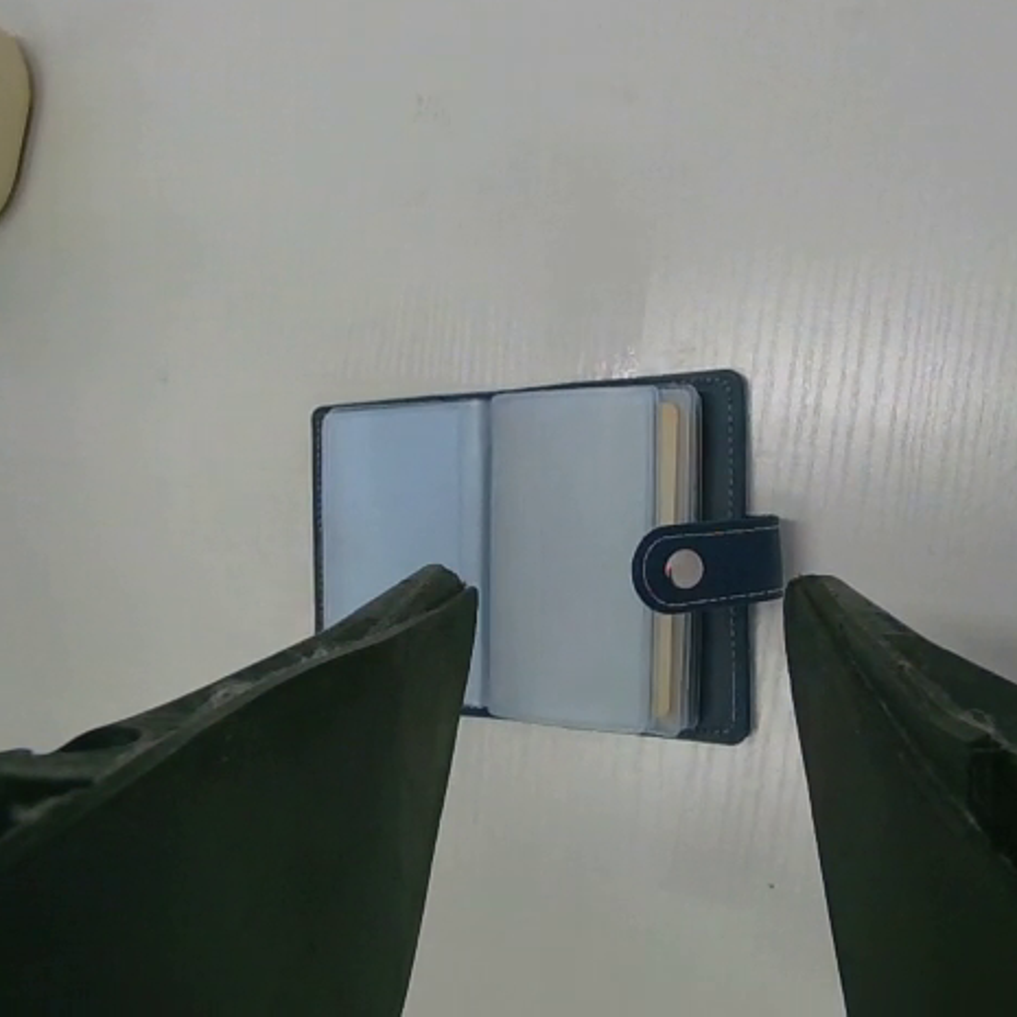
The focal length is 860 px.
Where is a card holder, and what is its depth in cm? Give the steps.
Position in the image: (521, 491)
Edge pixels: (545, 387), (549, 722)
Span in the image = sqrt((549 - 545)^2 + (722 - 387)^2) = 335 px
Physical span ≈ 9.6 cm
Distance from the camera = focal length * physical span / span in the image = 860 * 9.6 / 335 = 24.6 cm
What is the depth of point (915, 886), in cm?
8.3
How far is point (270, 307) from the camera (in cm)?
32.3
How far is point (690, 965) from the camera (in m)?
0.239
